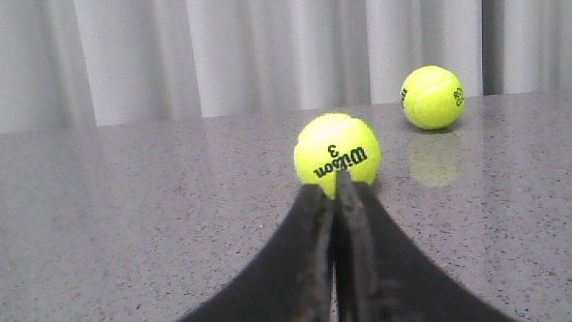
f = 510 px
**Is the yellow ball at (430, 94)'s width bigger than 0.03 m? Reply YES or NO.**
YES.

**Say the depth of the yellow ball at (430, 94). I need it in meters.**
0.514 m.

